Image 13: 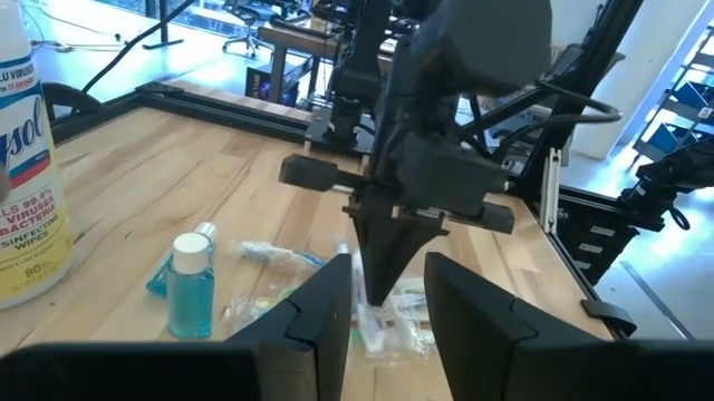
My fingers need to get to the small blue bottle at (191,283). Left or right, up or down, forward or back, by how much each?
Left by 13.1 cm, down by 8.6 cm and forward by 12.6 cm.

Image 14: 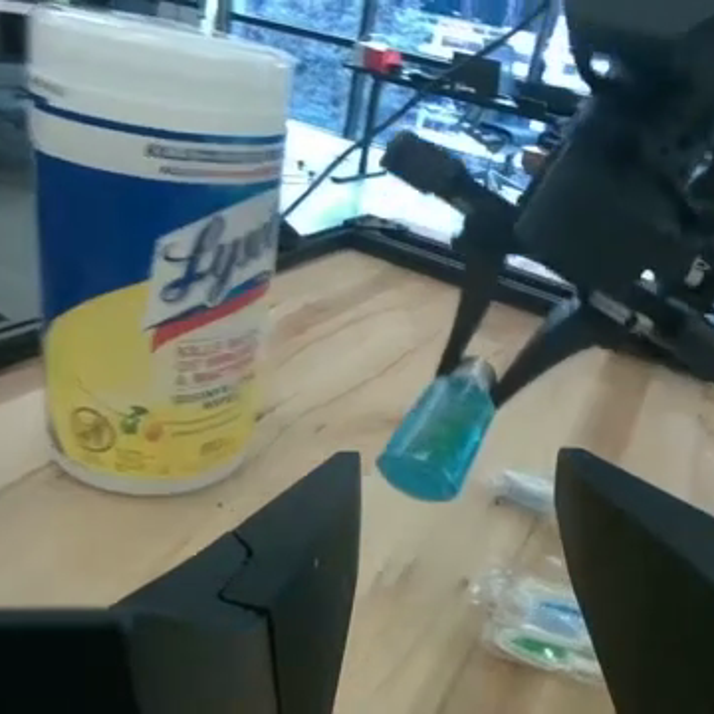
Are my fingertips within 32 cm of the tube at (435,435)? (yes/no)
Yes.

